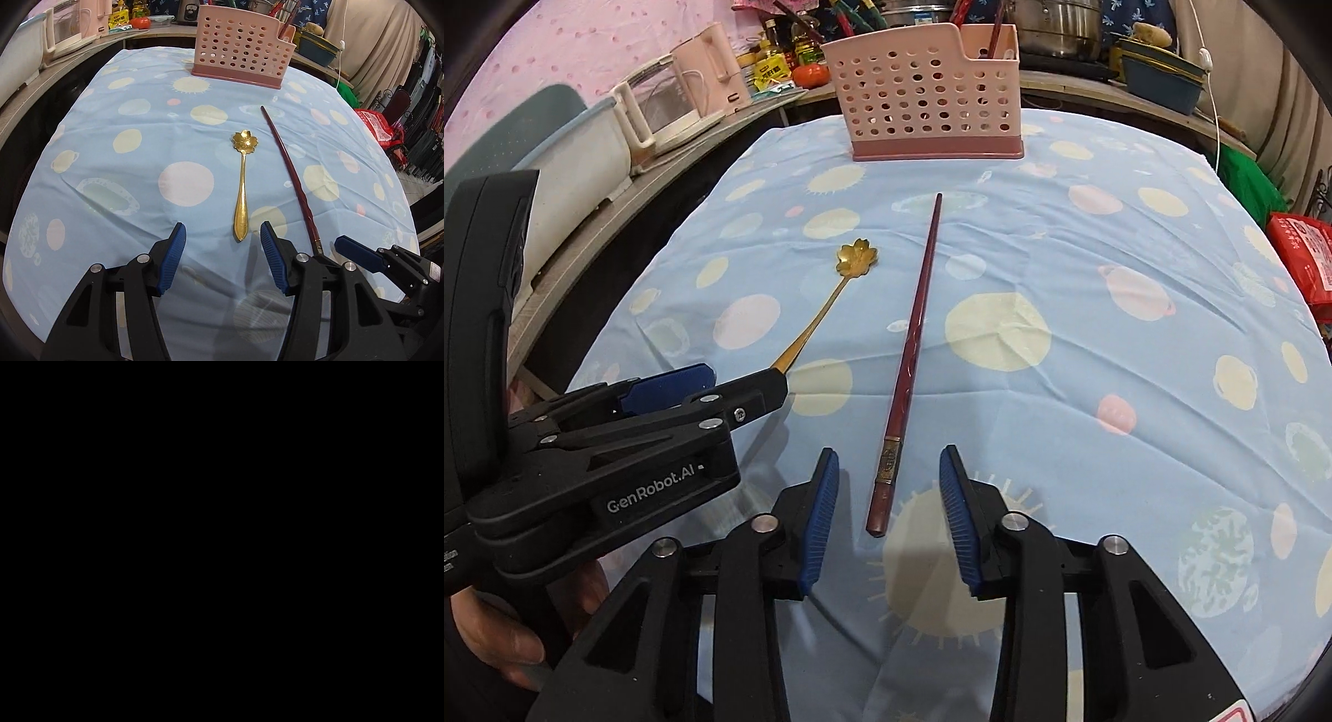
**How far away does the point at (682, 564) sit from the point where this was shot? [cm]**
From where the picture was taken, the point at (682, 564) is about 6 cm away.

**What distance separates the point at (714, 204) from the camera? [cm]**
The camera sees the point at (714, 204) at a depth of 35 cm.

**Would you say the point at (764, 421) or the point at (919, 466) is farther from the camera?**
As for the point at (764, 421) and the point at (919, 466), the farther away is the point at (764, 421).

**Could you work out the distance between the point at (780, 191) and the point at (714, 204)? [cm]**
The Euclidean distance from the point at (780, 191) to the point at (714, 204) measures 11 cm.

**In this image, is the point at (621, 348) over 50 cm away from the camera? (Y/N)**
N.

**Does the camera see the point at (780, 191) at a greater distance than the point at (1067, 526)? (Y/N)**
Y.

